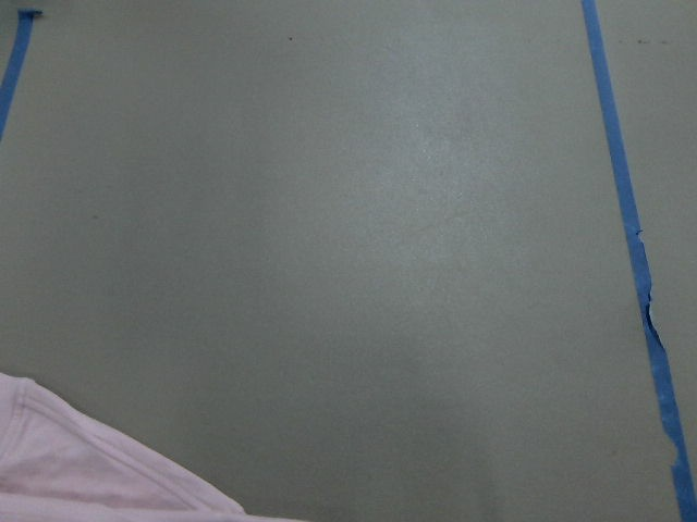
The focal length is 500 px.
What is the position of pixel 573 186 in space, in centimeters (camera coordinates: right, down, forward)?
(14.0, -4.6, 31.5)

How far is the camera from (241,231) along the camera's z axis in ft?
0.990

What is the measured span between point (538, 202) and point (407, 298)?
0.104 meters

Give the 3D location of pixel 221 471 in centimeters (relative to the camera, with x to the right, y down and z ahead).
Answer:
(-6.5, 10.8, 25.6)

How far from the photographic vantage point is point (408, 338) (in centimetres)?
28.1

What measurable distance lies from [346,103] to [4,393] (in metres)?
0.261

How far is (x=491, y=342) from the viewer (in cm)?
28.1

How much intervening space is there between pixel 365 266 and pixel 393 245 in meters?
0.022

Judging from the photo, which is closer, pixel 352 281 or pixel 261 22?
pixel 352 281

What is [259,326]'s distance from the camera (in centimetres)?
28.2

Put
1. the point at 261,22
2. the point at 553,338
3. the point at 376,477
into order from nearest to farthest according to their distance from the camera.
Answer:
the point at 376,477 < the point at 553,338 < the point at 261,22

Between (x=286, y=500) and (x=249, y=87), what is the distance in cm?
25.4

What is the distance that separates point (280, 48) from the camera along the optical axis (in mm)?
349

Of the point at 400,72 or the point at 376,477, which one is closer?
the point at 376,477

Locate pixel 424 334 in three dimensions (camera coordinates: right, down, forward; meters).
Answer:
(0.042, 0.042, 0.282)

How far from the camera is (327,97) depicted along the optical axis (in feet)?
1.101

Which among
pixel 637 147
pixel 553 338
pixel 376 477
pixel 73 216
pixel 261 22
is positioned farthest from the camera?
pixel 261 22

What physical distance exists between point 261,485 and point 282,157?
0.191 m

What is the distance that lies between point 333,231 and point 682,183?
222 mm

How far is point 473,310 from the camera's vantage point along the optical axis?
287mm

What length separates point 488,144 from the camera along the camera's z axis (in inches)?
12.80

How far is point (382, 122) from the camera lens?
0.330 meters

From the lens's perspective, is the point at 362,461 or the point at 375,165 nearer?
the point at 362,461
